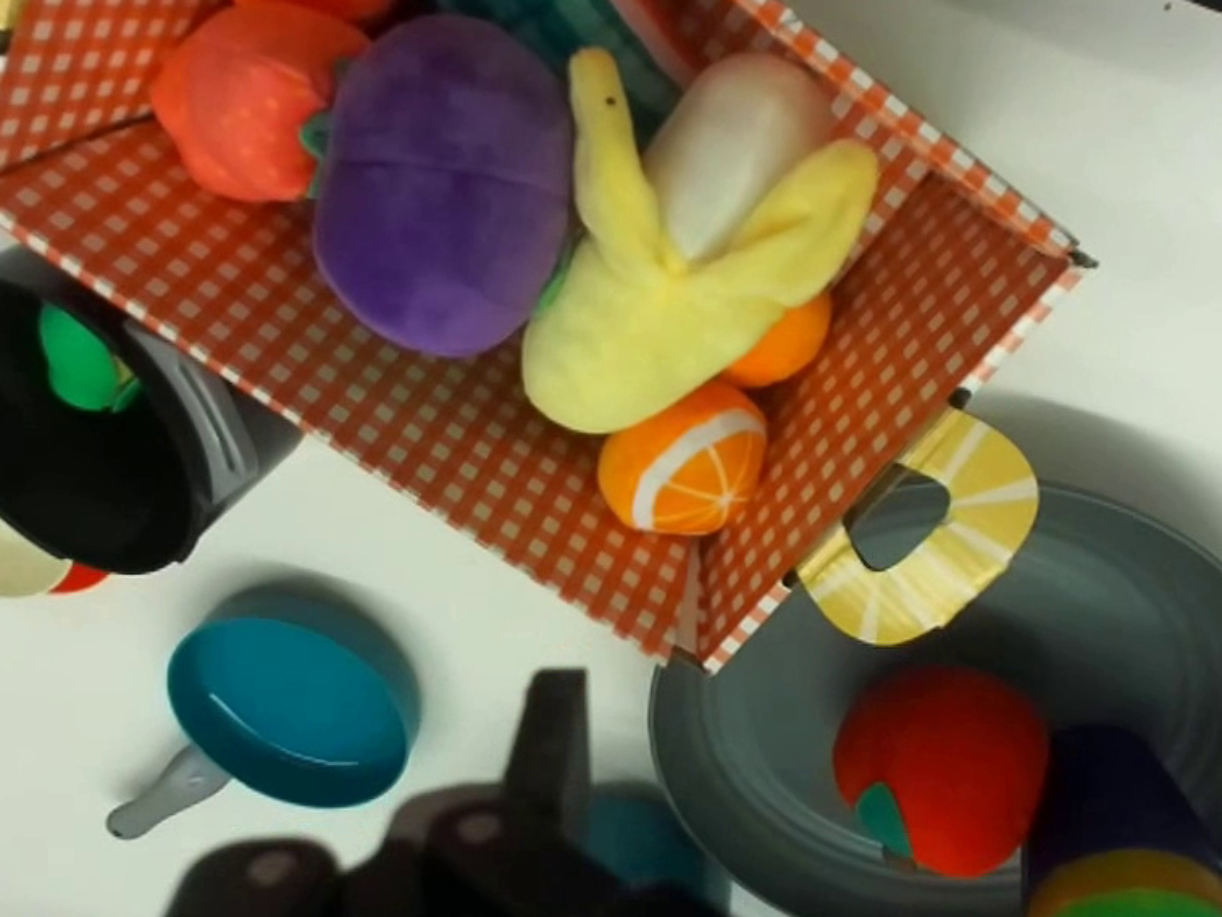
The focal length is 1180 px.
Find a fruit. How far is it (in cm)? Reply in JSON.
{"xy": [943, 769], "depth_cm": 43.5}
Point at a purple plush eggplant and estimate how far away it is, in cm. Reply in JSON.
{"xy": [443, 191], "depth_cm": 29.5}
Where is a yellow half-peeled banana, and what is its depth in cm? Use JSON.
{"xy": [636, 336], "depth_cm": 32.4}
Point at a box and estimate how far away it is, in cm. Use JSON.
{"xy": [394, 433], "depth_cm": 37.2}
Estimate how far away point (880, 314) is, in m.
0.366
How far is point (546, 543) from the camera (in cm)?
37.8
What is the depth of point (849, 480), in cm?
34.8
